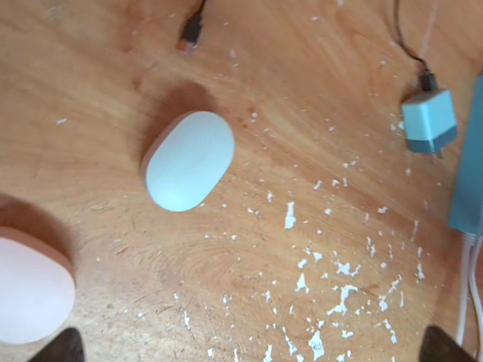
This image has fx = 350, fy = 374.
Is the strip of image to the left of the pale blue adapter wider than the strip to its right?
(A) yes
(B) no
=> A
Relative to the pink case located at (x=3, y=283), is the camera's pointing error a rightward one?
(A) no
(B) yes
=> B
